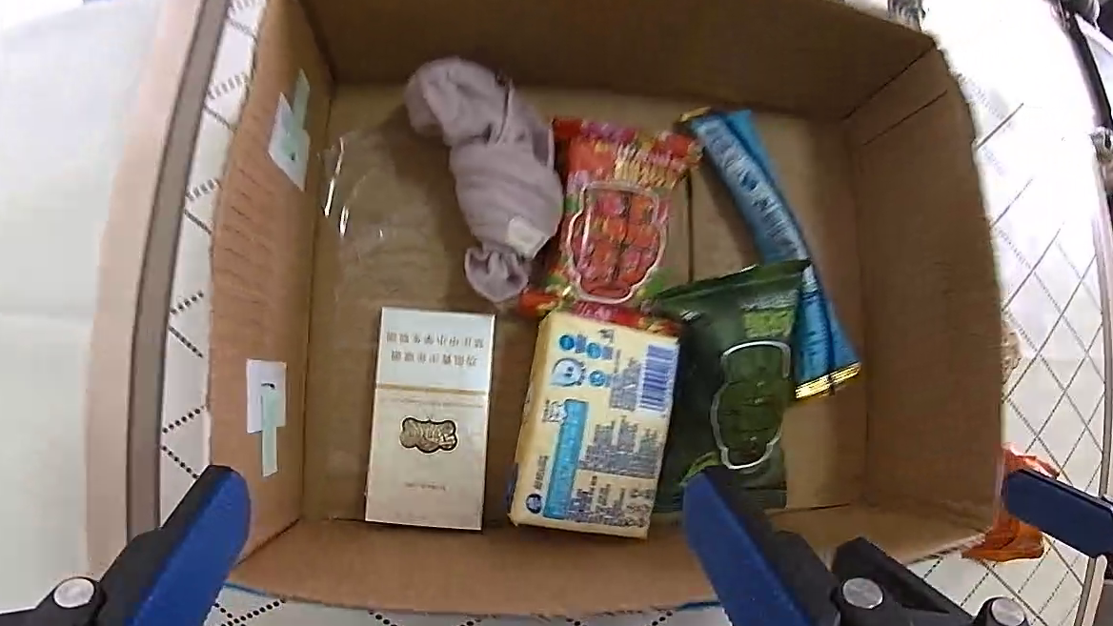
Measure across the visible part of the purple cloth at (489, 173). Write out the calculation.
True size ≈ 5.0 cm
Opposite edges: (456, 186), (552, 151)
Apparent size = √((552 − 456)² + (186 − 151)²) = 102 px
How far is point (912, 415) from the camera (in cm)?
24.4
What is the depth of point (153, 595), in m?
0.072
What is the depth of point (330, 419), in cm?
27.9
